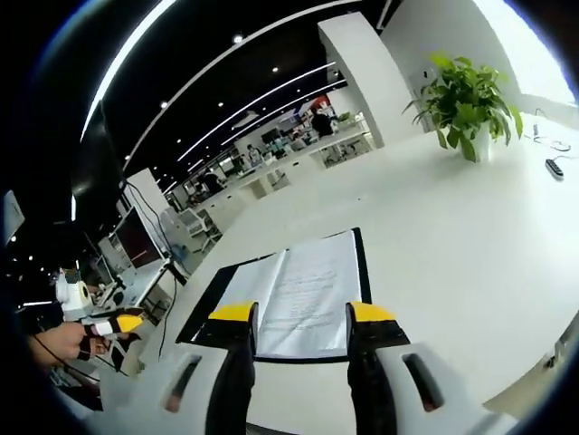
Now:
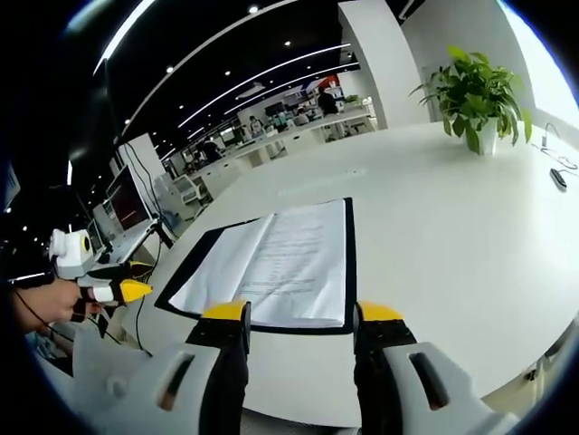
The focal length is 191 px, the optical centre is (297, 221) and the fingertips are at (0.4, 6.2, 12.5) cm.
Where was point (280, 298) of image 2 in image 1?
[304, 333]
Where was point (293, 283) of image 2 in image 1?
[314, 317]
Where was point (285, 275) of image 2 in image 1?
[305, 311]
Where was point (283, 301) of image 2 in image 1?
[307, 335]
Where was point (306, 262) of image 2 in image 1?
[324, 296]
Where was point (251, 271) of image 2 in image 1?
[271, 309]
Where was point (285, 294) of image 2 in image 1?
[308, 328]
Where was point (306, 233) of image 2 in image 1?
[320, 268]
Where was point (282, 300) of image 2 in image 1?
[306, 334]
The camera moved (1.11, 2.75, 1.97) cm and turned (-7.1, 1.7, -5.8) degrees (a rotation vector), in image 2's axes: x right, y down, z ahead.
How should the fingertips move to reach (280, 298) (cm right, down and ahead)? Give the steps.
Same point in image 1: (304, 333)
Lens distortion: too large to triangulate
Depth by eye ≈ 25.6 cm
Right of the camera ≈ -2.4 cm
Down from the camera ≈ 10.9 cm
Offset = (right, down, depth) - fingertips = (-2.4, 10.9, 25.6) - (0.4, 6.2, 12.5) = (-2.8, 4.7, 13.1) cm
Between the fingers? no
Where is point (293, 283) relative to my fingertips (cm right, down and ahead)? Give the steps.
Same point in image 1: (314, 317)
Lens distortion: small
With the camera's turn undone = (314, 317) rotated by (7.1, -1.7, 5.8) degrees = (299, 290)
Parallax in y = 290 - 283 = 7 px, too small to triangulate
Depth by eye ≈ 27.4 cm
Right of the camera ≈ -0.6 cm
Down from the camera ≈ 9.1 cm
Offset = (right, down, depth) - fingertips = (-0.6, 9.1, 27.4) - (0.4, 6.2, 12.5) = (-1.0, 2.9, 14.9) cm
Between the fingers? no
